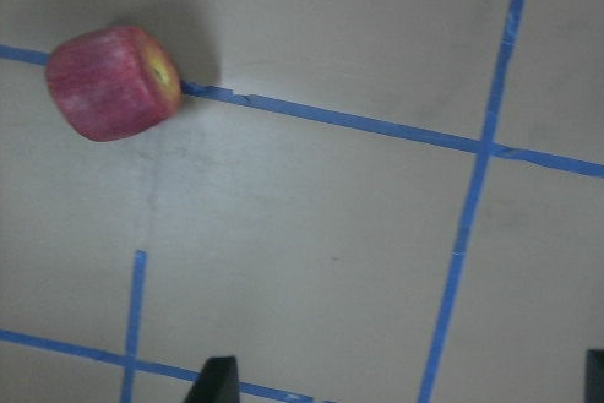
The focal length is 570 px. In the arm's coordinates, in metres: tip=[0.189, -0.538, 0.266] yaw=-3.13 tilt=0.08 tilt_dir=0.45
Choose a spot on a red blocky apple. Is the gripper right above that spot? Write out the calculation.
Red blocky apple: pixel (112, 77)
Spot straight below the gripper: (408, 184)
Error right in the image ≈ -0.187 m
Error up in the image ≈ 0.085 m
Image right, in the arm's axes = (cos(yaw), sin(yaw)) = (cos(-3.13), sin(-3.13)) = (-1.000, -0.012)
Image up, in the arm's axes = (-sin(yaw), cos(yaw)) = (0.012, -1.000)
Move = error right × image right + error up × image up = -0.187 × (-1.000, -0.012) + 0.085 × (0.012, -1.000) = (0.188, -0.083) m
Goal = tip + move = (0.189, -0.538) + (0.188, -0.083) = (0.377, -0.621) m
Distance to move = √(0.188² + (-0.083)²) = 0.206 m
Lined up (within 0.02 m)? 0.206 ≥ 0.02, so no
